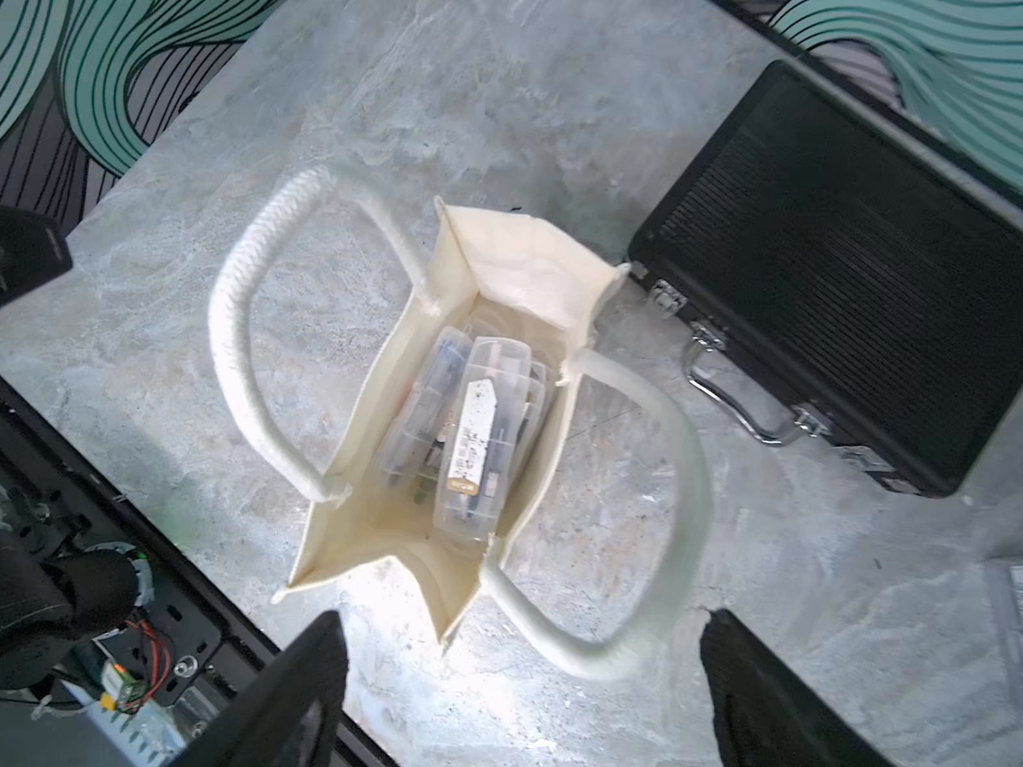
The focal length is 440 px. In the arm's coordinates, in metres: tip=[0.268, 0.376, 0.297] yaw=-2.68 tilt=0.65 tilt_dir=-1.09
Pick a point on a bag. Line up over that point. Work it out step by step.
Bag: pixel (507, 264)
Where the gripper would land: (520, 515)
Error right in the image ≈ -0.009 m
Error up in the image ≈ 0.168 m
Image right, in the arm's axes = (cos(yaw), sin(yaw)) = (cos(-2.68), sin(-2.68)) = (-0.895, -0.445)
Image up, in the arm's axes = (-sin(yaw), cos(yaw)) = (0.445, -0.895)
Move = error right × image right + error up × image up = -0.009 × (-0.895, -0.445) + 0.168 × (0.445, -0.895) = (0.083, -0.146) m
Goal = tip + move = (0.268, 0.376) + (0.083, -0.146) = (0.351, 0.230) m
Length of the move = √(0.083² + (-0.146)²) = 0.168 m
Already lined up (within 0.02 m)? 0.168 ≥ 0.02, so no
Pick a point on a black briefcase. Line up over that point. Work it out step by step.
Black briefcase: pixel (828, 264)
Where the gripper would land: (520, 515)
Error right in the image ≈ 0.247 m
Error up in the image ≈ 0.190 m
Image right, in the arm's axes = (cos(yaw), sin(yaw)) = (cos(-2.68), sin(-2.68)) = (-0.895, -0.445)
Image up, in the arm's axes = (-sin(yaw), cos(yaw)) = (0.445, -0.895)
Move = error right × image right + error up × image up = 0.247 × (-0.895, -0.445) + 0.190 × (0.445, -0.895) = (-0.137, -0.280) m
Goal = tip + move = (0.268, 0.376) + (-0.137, -0.280) = (0.131, 0.096) m
Length of the move = √((-0.137)² + (-0.280)²) = 0.312 m
Already lined up (within 0.02 m)? 0.312 ≥ 0.02, so no
